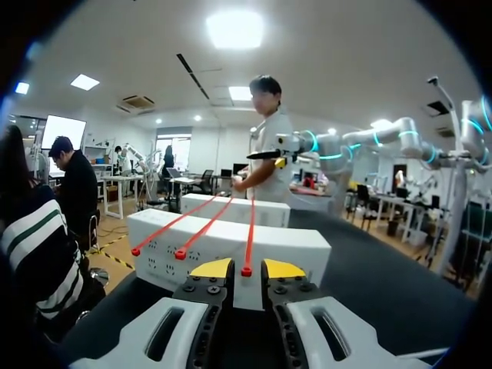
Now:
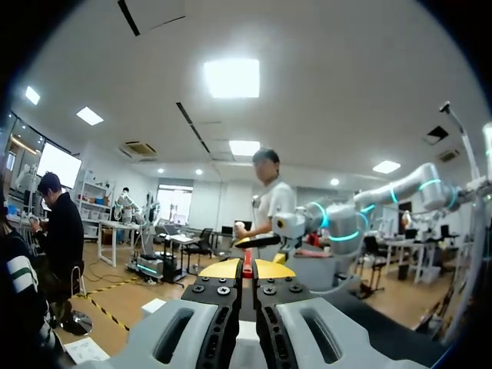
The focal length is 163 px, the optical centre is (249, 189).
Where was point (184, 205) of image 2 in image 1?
[183, 153]
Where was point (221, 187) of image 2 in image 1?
[219, 132]
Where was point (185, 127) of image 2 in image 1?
[185, 76]
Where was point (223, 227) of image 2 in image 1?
[222, 170]
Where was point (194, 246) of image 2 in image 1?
[196, 188]
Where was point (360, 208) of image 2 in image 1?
[348, 144]
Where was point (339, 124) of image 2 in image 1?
[338, 77]
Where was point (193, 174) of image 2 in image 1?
[191, 121]
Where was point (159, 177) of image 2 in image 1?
[157, 128]
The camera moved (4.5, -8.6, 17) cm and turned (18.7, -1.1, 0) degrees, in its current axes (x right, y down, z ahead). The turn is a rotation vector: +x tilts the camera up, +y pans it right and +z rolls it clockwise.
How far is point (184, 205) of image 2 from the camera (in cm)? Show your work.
Match in image 1: (183, 153)
Lens distortion: too large to triangulate
Depth ~ 473.4 cm
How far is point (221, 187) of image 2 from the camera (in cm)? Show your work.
Match in image 1: (219, 132)
Lens distortion: small
With the camera's turn undone = (219, 132) rotated by (-18.7, 1.1, 0) degrees = (224, 187)
Shift in x = 224 - 221 = 3 px, too small to triangulate
Depth ~ 478.0 cm
